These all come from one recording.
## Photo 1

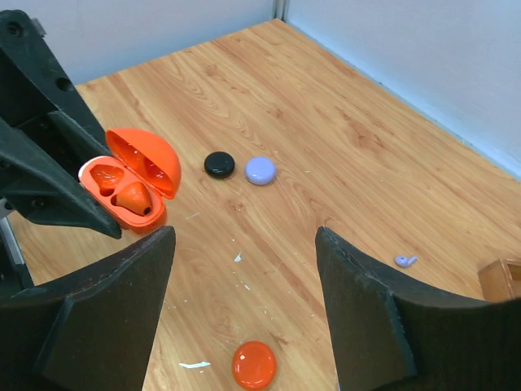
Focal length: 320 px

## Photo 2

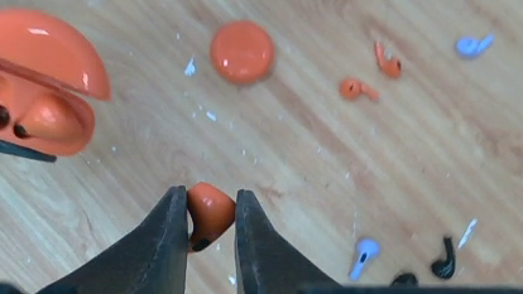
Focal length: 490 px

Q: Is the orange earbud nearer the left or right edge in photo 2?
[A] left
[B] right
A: [B]
